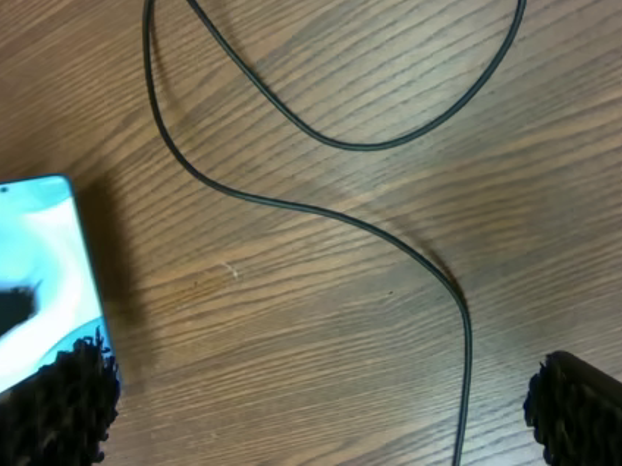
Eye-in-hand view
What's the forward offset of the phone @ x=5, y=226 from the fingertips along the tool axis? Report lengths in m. about 0.189 m
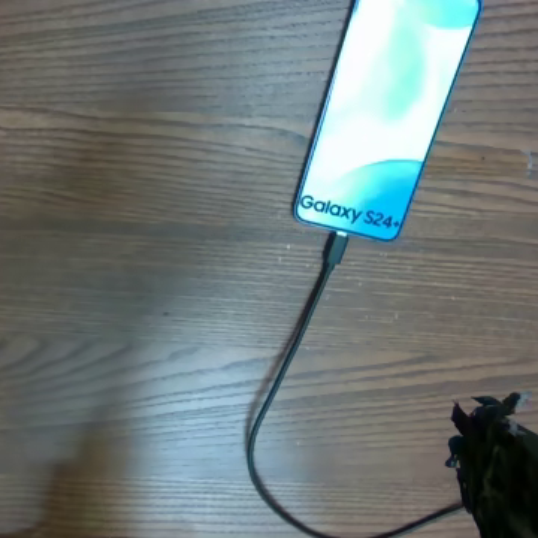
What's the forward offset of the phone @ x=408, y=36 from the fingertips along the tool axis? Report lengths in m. about 0.256 m
